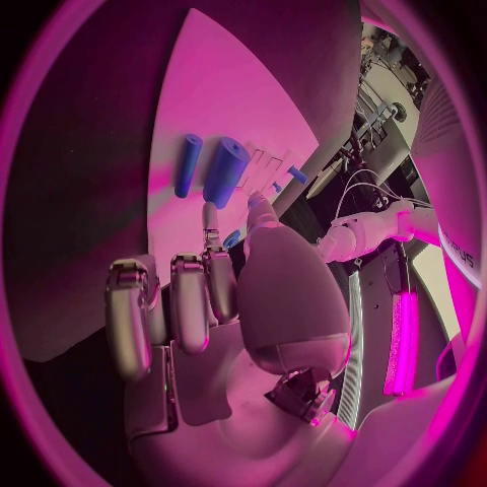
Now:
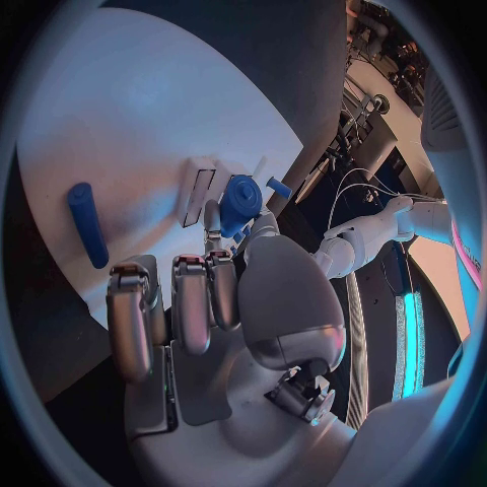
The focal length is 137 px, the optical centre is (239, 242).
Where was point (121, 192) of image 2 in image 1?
[210, 150]
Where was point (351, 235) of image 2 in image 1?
[354, 226]
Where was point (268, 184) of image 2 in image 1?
[289, 170]
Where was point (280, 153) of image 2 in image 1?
[300, 148]
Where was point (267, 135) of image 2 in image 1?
[294, 133]
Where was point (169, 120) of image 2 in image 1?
[247, 116]
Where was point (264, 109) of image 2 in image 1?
[295, 116]
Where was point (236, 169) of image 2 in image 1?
[274, 154]
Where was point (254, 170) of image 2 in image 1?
[281, 158]
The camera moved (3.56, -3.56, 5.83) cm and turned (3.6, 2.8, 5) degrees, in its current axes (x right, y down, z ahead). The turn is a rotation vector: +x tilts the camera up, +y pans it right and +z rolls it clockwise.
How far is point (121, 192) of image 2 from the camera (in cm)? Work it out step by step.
Same point in image 1: (210, 150)
Lens distortion: too large to triangulate
Estimated depth: about 6.6 cm
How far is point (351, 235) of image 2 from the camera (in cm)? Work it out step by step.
Same point in image 1: (354, 226)
Lens distortion: too large to triangulate
Estimated depth: about 30.4 cm
